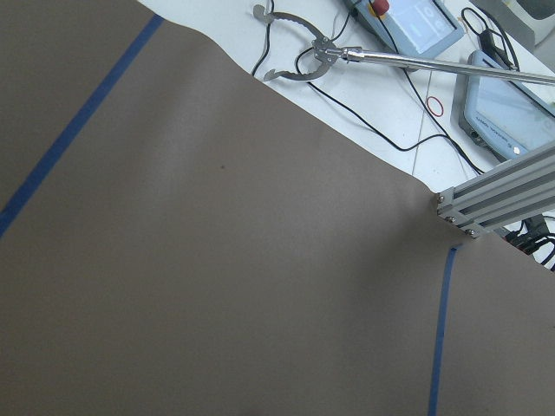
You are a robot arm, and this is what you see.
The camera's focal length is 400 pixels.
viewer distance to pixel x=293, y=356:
13.3 inches
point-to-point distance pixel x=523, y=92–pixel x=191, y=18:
27.9 inches
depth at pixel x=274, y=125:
16.5 inches
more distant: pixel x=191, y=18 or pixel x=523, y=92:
pixel x=523, y=92
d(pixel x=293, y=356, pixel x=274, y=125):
8.9 inches
